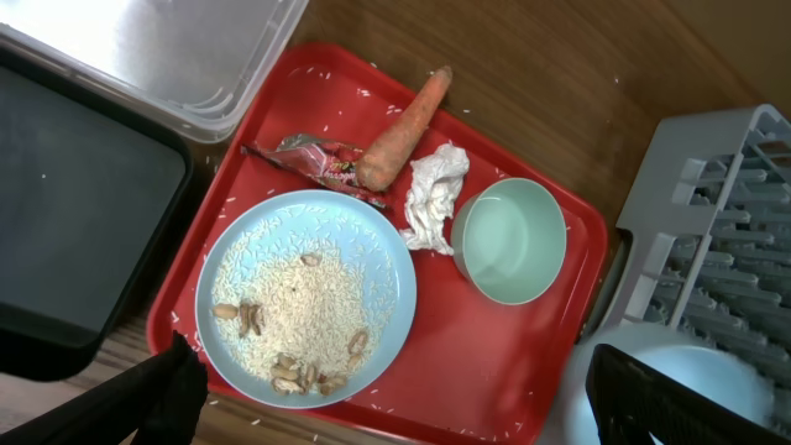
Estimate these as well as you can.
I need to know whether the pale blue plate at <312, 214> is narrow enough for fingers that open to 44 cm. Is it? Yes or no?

Yes

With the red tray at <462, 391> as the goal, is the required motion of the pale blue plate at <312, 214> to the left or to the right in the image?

Right

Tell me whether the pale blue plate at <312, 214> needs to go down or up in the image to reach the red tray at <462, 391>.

Down

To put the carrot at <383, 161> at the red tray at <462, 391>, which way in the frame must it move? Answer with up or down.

Down

